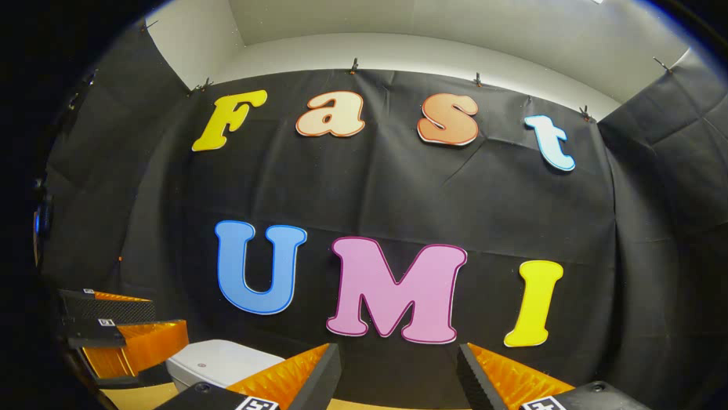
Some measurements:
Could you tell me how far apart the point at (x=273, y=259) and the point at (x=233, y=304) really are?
That's roughly 9.3 in.
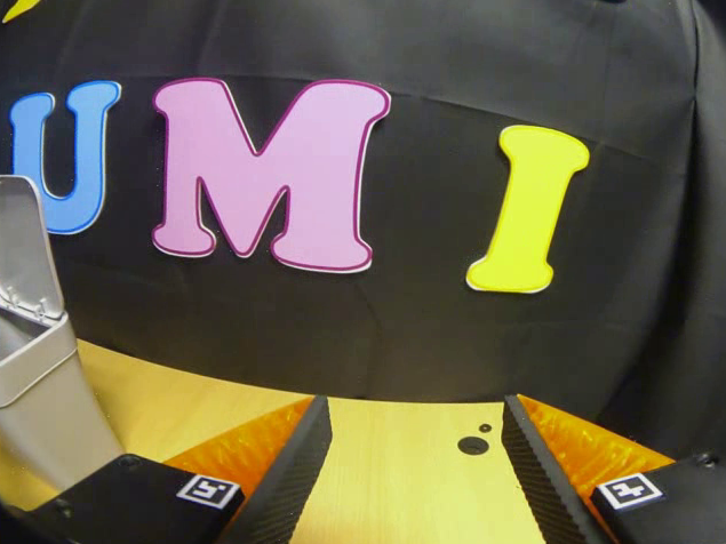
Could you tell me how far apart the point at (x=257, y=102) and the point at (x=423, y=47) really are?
That's roughly 10.0 in.
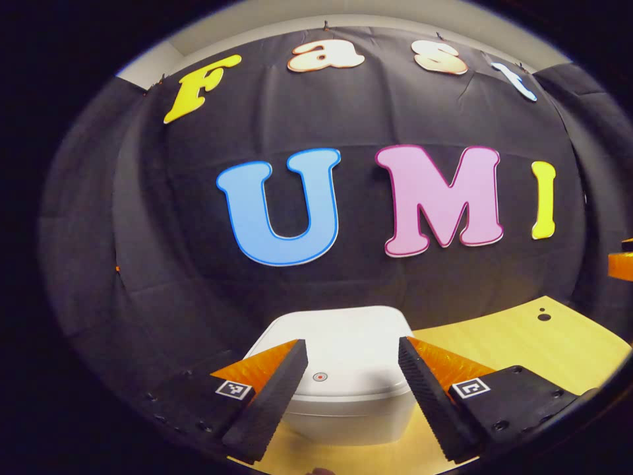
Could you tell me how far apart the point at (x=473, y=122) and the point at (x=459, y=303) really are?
That's roughly 25.1 in.
